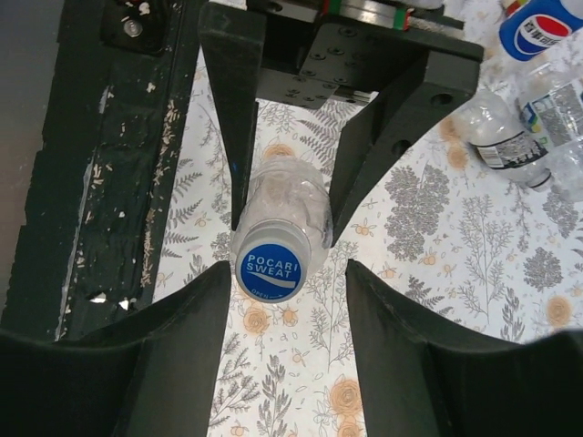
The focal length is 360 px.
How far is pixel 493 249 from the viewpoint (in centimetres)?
47.0

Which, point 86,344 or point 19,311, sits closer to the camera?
point 86,344

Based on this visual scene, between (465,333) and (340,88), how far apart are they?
153 millimetres

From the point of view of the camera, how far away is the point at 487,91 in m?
0.429

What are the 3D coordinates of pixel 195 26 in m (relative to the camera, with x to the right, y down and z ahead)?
(-0.116, -0.235, 0.426)

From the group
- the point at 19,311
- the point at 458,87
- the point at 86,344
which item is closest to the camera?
the point at 86,344

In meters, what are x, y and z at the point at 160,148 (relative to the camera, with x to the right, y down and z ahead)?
(-0.151, -0.085, 0.412)

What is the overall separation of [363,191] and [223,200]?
0.836 feet

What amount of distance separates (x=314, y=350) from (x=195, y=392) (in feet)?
1.131

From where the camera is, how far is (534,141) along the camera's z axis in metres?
0.431

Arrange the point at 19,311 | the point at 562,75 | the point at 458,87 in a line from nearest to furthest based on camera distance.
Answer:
1. the point at 458,87
2. the point at 19,311
3. the point at 562,75

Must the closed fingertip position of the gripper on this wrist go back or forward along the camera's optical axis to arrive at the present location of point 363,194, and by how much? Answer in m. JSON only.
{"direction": "forward", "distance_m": 0.035}

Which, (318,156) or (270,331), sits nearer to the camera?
(270,331)

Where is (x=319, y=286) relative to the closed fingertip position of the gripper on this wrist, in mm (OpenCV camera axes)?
(34, 56, 272)

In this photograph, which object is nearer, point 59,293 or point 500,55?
point 59,293

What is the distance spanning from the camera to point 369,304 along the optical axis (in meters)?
0.098

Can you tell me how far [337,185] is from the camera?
0.202 meters

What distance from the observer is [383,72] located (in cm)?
14.8

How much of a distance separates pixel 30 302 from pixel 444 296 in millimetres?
470

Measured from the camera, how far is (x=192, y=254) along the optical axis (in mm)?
398

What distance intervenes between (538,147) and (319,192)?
0.377m

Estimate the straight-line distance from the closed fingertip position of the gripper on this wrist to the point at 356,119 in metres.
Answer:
0.093

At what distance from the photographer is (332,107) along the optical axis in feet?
1.460

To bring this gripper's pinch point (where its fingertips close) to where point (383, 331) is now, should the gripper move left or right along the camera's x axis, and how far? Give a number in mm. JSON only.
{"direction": "right", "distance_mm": 23}

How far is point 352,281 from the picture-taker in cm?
12.7

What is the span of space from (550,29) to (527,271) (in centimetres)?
29.3

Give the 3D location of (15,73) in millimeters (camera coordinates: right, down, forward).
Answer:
(-297, -161, 381)
